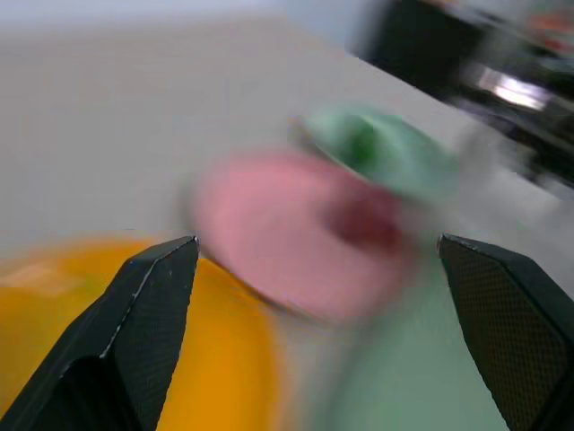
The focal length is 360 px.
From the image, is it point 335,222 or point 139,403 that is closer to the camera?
point 139,403

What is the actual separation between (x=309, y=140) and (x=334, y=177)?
0.287 feet

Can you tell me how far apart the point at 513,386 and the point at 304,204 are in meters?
0.319

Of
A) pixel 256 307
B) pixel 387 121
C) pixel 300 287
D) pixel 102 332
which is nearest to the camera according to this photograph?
pixel 102 332

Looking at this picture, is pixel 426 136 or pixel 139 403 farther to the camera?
pixel 426 136

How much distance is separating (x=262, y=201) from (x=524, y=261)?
0.307 meters

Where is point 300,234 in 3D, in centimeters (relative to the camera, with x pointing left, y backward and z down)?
(-1.3, -34.7, 1.8)

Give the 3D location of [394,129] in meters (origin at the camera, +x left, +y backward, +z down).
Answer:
(-0.170, -0.553, -0.138)

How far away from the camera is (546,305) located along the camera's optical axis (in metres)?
0.062

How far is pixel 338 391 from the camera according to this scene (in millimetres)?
241

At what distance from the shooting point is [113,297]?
65 millimetres

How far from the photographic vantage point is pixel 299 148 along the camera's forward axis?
1.512 feet

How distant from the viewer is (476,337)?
0.082m

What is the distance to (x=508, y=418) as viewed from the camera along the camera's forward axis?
2.74 inches

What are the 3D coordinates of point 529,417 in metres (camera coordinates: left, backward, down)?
(-0.045, -0.064, 0.037)

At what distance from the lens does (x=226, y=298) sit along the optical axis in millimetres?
255

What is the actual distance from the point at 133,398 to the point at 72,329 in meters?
0.016

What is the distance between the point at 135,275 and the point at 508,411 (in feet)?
0.263

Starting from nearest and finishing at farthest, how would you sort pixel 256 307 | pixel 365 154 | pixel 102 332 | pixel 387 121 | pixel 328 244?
pixel 102 332 < pixel 256 307 < pixel 328 244 < pixel 365 154 < pixel 387 121

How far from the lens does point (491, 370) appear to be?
7.5 centimetres

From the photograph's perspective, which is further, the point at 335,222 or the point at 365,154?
the point at 365,154

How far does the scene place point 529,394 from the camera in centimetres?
6.4

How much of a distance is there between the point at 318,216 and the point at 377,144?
0.496 ft
